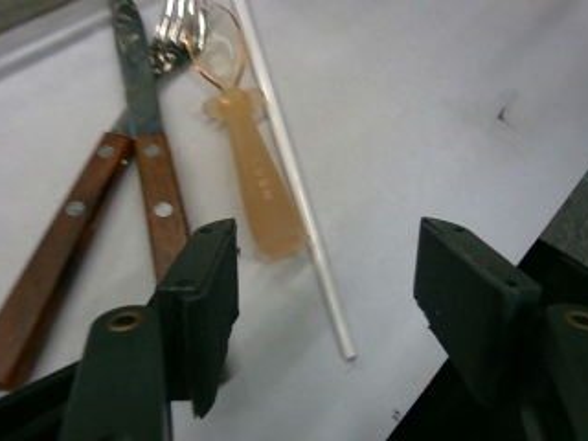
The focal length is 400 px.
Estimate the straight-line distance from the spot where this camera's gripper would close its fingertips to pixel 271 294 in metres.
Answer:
0.042

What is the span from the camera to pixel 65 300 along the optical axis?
13.9 centimetres

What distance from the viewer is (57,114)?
0.177m

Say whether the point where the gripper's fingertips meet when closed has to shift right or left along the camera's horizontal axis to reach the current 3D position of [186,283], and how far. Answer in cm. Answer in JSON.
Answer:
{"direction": "left", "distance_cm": 2.9}

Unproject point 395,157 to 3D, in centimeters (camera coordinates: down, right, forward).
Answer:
(-2.8, 4.6, 17.9)

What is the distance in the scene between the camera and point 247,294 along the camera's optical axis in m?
0.145

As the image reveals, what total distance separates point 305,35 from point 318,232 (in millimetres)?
116

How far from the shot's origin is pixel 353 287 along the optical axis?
149 mm

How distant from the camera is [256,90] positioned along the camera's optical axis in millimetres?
176

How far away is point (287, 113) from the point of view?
0.186m

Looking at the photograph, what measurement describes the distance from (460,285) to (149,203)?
0.111m

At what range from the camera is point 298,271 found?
151mm

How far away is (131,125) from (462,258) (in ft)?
0.463

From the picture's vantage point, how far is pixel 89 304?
0.457 feet

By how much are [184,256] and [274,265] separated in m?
0.071

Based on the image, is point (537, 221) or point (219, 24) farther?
point (219, 24)

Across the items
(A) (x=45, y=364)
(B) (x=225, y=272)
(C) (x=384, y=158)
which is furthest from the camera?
(C) (x=384, y=158)

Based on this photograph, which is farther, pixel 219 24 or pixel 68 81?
pixel 219 24

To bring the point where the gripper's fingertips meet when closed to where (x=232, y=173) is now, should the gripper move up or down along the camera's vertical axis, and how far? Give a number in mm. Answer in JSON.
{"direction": "up", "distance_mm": 27}

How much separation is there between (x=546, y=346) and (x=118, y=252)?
0.447 ft

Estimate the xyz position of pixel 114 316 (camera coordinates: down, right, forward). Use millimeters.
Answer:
(17, -31, 68)

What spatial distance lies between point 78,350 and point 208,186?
75 mm

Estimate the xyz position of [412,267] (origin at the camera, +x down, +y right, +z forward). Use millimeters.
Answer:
(18, 46, 155)

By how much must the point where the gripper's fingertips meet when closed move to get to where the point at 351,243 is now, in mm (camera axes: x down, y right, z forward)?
(1, 13, 44)

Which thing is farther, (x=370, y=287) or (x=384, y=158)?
(x=384, y=158)

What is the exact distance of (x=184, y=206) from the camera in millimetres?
159

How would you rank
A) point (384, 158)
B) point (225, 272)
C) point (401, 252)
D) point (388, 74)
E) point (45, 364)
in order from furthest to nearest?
point (388, 74) → point (384, 158) → point (401, 252) → point (45, 364) → point (225, 272)
